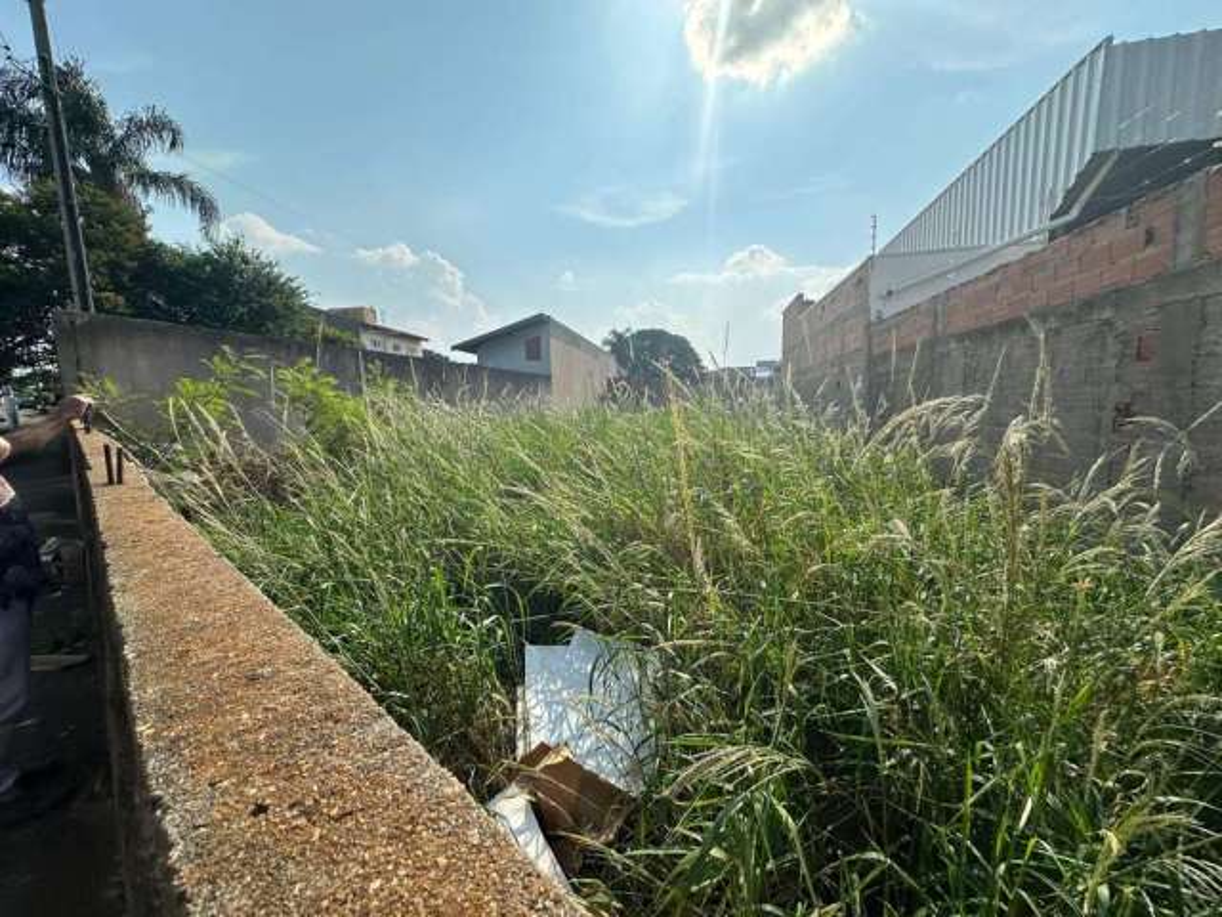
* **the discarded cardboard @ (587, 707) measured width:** 0.586 m
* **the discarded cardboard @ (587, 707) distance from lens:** 2.462 m
